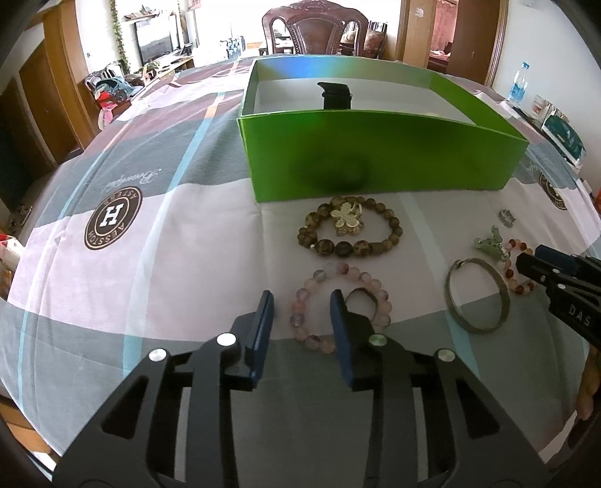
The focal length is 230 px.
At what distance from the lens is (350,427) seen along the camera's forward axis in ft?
0.287

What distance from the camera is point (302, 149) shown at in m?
0.139

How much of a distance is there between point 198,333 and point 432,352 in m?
0.139

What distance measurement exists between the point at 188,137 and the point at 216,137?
0.046m

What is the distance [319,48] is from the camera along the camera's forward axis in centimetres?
74.6

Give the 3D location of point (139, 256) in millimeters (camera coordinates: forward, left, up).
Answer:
(149, 127, -14)

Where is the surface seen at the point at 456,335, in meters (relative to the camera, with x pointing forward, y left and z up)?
(0.112, -0.098, -0.062)

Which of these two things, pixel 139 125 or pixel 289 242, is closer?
pixel 289 242

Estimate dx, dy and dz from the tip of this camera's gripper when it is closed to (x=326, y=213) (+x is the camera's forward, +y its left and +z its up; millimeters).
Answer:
(30, -18, 52)

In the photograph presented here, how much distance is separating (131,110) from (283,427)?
626mm

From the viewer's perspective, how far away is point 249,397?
98mm

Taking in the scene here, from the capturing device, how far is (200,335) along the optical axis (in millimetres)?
118

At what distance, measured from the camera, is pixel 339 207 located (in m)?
0.162

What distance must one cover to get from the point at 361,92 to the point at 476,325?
0.322 m

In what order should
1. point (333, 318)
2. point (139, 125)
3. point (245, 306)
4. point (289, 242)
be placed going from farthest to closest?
point (139, 125) > point (289, 242) > point (245, 306) > point (333, 318)

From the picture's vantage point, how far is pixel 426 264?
144 millimetres

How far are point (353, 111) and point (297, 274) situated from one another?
104mm

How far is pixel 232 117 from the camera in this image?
10.59 inches

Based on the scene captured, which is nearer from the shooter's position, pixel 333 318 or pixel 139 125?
pixel 333 318

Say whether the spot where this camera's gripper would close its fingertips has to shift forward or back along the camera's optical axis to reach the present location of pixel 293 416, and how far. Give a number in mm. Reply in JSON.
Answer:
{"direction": "back", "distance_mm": 38}

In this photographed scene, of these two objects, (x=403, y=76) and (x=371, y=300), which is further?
(x=403, y=76)

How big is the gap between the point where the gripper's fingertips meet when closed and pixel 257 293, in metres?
0.026

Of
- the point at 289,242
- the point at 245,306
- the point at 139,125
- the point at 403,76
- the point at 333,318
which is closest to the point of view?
the point at 333,318

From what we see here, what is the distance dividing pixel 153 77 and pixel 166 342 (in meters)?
3.986

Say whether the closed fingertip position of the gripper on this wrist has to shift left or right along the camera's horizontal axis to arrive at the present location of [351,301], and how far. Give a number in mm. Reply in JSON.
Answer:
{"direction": "right", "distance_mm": 30}

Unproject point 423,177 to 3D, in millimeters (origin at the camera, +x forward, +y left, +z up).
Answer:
(169, -103, 51)

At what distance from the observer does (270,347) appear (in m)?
0.116
